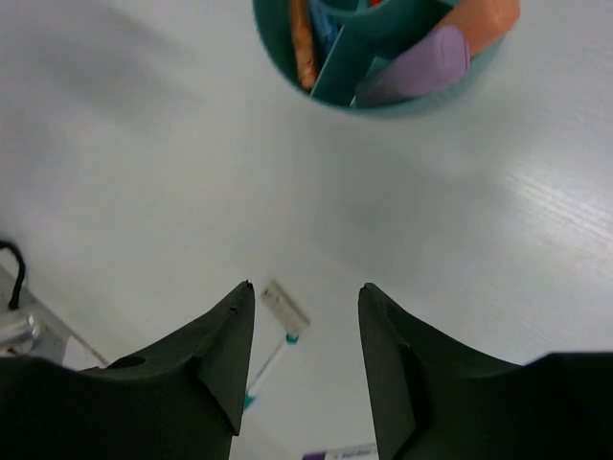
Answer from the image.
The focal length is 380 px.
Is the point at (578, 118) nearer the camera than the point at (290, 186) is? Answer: Yes
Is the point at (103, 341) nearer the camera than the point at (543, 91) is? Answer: No
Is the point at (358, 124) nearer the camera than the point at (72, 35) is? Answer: Yes
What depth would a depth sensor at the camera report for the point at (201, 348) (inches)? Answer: 3.3
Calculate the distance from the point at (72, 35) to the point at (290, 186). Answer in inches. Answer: 12.5
